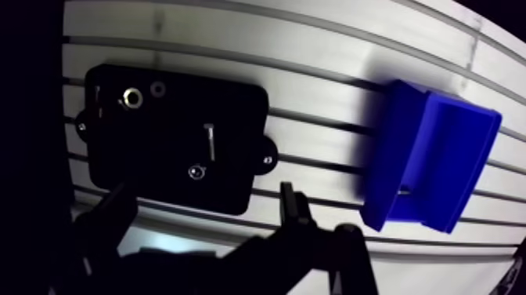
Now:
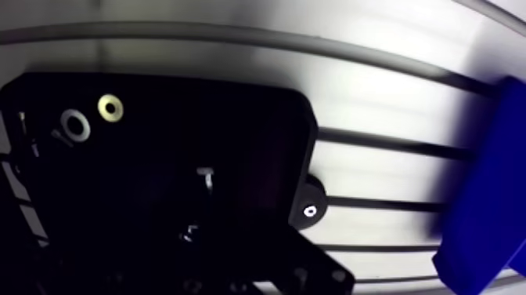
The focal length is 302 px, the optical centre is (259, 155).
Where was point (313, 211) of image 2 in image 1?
[269, 160]
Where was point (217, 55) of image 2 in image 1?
[221, 65]
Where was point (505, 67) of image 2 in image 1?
[394, 74]
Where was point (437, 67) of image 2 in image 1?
[347, 76]
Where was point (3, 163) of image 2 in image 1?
[66, 124]
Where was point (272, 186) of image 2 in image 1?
[247, 143]
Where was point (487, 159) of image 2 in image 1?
[387, 134]
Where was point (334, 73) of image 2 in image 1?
[282, 77]
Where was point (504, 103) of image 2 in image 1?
[396, 96]
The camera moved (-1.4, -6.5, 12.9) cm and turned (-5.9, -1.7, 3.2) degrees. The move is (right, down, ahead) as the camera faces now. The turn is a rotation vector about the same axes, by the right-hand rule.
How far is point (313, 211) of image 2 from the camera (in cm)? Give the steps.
In image 1: (269, 160)
Lens distortion: small
Without the rotation = (269, 160) rotated by (5.9, 1.7, -3.2) degrees = (277, 128)
Shift in y = 128 − 211 = -83 px
Pixels from centre = 128 − 155 = -27 px
Depth = (focal length × move down − pixels from centre × move ahead) / shift = (302 × (-6.5) − (-27) × 12.9) / (-83) = (-1963 − (-348.3)) / (-83) = -1614.7 / (-83) = 19.5 cm
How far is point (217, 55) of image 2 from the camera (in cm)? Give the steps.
In image 1: (221, 65)
Lens distortion: too large to triangulate
Depth ≈ 14.8 cm
